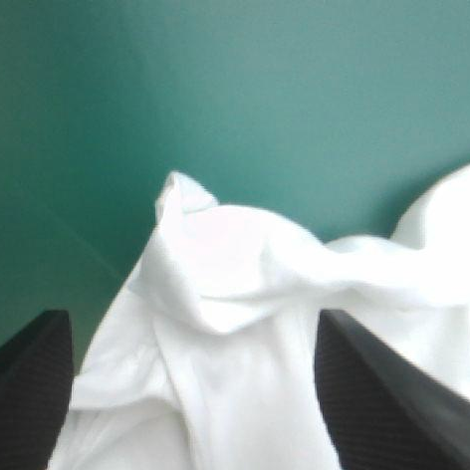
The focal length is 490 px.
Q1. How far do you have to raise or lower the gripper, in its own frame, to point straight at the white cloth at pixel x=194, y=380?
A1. down: 4.6cm

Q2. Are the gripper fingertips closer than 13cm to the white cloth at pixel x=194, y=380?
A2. yep

